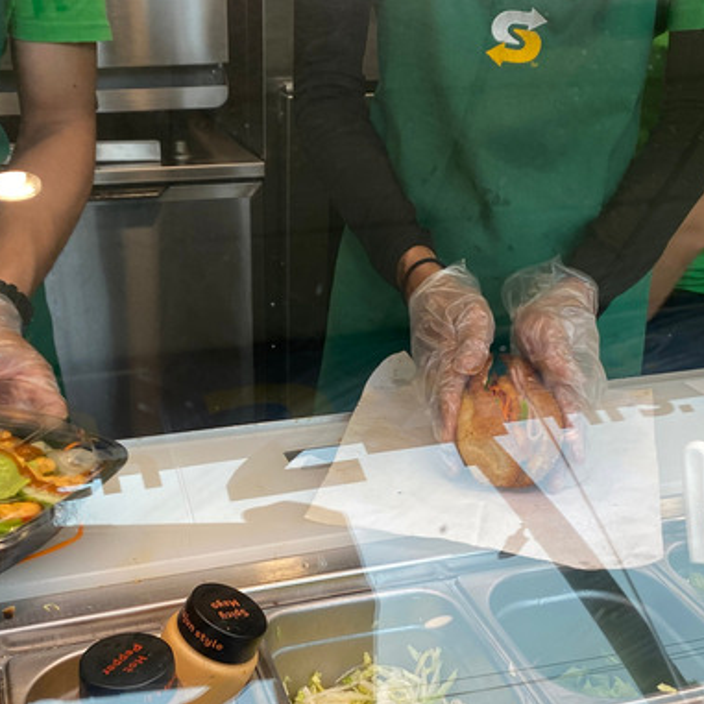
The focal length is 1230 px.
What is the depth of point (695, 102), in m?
1.22
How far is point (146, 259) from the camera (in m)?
1.24
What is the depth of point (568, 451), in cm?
102.6
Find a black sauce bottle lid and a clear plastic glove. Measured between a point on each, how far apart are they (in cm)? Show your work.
Black sauce bottle lid: at (126, 666), depth ~ 72.7 cm
Clear plastic glove: at (449, 340), depth ~ 111.2 cm
Offset across the image ~ 29.0 cm
Depth offset = 111.2 - 72.7 = 38.5 cm
Straight-line distance = sqrt(offset across the image**2 + depth offset**2) = sqrt(29.0**2 + 38.5**2) = 48.2 cm
